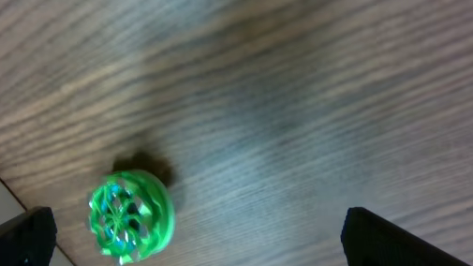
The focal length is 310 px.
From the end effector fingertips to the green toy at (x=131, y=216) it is 0.085 meters.
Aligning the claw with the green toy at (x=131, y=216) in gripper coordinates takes 0.035 meters left and 0.052 meters down.
